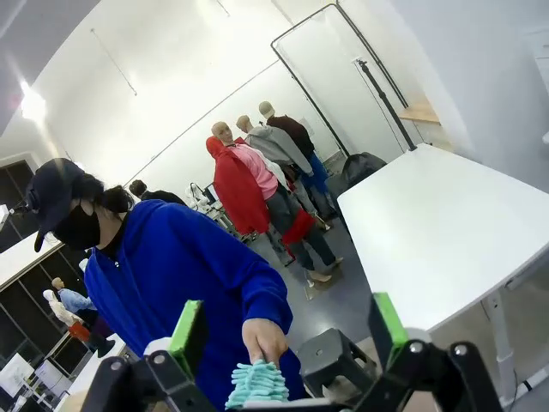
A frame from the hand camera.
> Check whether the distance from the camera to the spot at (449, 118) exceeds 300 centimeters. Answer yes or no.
No
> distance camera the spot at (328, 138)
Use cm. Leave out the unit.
437.9
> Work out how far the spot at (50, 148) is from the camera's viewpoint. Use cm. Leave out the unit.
434.4
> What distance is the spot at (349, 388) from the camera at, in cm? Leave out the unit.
149.5
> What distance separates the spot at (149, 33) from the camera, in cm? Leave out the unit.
376.8
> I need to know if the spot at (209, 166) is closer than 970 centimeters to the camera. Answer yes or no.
Yes
